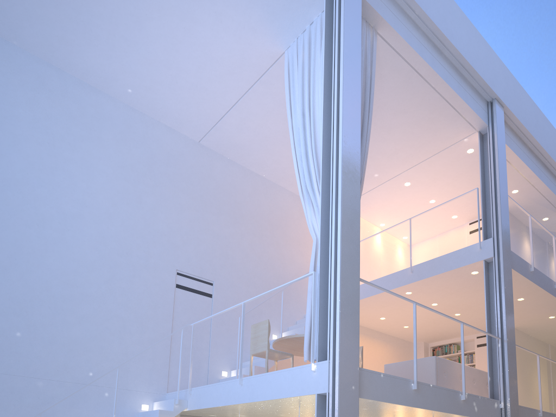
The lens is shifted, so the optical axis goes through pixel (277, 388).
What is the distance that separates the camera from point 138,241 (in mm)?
3616

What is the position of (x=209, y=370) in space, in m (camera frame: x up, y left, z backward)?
(0.16, 0.60, -3.92)

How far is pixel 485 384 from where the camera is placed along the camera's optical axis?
3.98 meters

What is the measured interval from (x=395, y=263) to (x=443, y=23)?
262cm

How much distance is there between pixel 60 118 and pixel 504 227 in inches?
139

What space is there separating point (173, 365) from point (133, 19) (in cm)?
237

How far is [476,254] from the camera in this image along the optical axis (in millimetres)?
3691

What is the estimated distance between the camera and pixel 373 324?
5.46 m

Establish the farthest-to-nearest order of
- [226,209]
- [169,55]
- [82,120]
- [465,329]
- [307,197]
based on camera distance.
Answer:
[465,329] > [226,209] > [82,120] > [169,55] > [307,197]

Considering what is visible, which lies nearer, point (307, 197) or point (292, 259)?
point (307, 197)

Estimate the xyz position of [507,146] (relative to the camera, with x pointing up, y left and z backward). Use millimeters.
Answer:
(2163, -2061, -4004)

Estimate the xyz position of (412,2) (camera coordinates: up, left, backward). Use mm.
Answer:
(2588, -907, -3002)

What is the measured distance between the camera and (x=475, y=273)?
389 cm

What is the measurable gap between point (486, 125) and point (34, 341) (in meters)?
3.97

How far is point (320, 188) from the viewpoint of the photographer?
246cm

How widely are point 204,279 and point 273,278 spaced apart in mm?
813

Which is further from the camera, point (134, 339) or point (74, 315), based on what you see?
point (134, 339)

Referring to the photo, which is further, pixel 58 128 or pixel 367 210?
pixel 367 210

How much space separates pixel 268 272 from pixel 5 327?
2401 mm

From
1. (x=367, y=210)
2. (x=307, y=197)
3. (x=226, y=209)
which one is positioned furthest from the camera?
(x=367, y=210)

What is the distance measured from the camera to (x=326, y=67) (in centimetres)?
259

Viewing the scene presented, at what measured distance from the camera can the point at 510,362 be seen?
3.42 m

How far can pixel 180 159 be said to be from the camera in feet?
13.0
